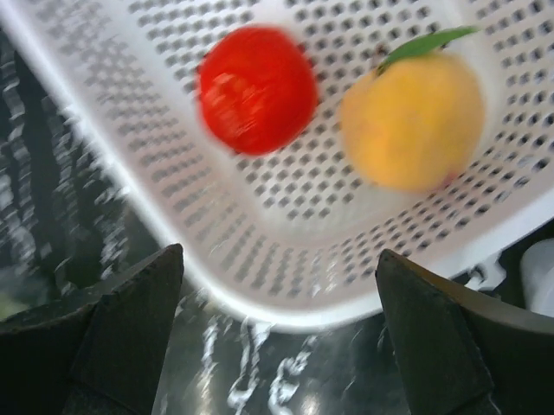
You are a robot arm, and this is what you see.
Prompt: Could you estimate how far the tomato at <257, 89> is from the camera?
Response: 18.7 centimeters

Prompt: What's the camera depth reading for the spot at <483, 192>?
Response: 19.0 centimeters

Prompt: Can you tell me whether the spot at <194, 228> or the spot at <503, 214> is closer to the camera?
Response: The spot at <503, 214>

Prompt: Give me the direct distance from the tomato at <257, 89> to the spot at <336, 203>.
Response: 10.7 centimeters

